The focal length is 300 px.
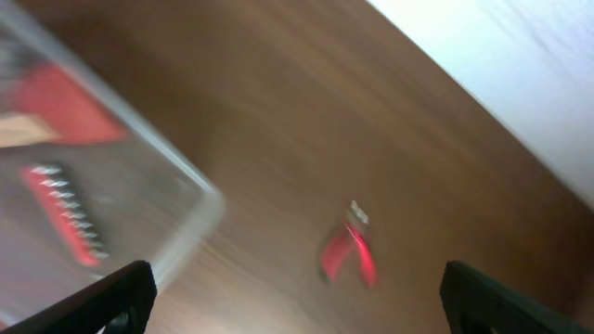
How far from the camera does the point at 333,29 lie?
0.43 metres

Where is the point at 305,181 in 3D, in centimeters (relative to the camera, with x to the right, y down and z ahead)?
(1.6, 2.1, 41.0)

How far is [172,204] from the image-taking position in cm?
36.6

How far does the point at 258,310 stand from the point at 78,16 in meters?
0.42

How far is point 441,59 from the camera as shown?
46.4 cm

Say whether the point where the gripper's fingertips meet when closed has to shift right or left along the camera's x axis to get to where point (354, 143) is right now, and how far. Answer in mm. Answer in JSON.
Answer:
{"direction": "right", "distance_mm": 85}

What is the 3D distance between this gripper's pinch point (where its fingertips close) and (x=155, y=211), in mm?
315

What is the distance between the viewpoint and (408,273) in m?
0.44

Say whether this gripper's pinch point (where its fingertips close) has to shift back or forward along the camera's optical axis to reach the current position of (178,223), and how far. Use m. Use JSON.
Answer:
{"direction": "forward", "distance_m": 0.272}

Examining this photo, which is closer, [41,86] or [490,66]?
[41,86]

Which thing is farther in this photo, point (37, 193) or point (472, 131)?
point (472, 131)

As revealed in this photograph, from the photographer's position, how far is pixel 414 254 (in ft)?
1.47

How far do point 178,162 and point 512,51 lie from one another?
0.45 metres

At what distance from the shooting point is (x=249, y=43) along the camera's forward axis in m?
0.40

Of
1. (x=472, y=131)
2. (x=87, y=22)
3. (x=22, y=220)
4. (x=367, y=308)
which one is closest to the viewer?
(x=22, y=220)

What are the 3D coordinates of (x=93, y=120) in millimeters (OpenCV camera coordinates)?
(-233, -53, 347)

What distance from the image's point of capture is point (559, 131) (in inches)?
18.10

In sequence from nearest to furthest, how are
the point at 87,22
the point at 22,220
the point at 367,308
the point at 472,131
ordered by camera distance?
1. the point at 22,220
2. the point at 87,22
3. the point at 367,308
4. the point at 472,131

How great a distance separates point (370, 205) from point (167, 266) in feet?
0.92

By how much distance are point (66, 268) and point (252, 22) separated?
37.3 cm

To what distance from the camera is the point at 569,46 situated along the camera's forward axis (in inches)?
13.56

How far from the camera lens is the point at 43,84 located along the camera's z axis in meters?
0.34

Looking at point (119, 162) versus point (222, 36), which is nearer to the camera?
point (119, 162)

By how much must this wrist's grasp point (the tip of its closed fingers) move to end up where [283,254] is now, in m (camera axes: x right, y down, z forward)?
(-0.014, 0.082, 0.303)

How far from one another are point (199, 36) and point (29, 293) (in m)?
0.35

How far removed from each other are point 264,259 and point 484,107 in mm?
428

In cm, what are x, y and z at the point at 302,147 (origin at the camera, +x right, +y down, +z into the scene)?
(1.1, -2.5, 41.2)
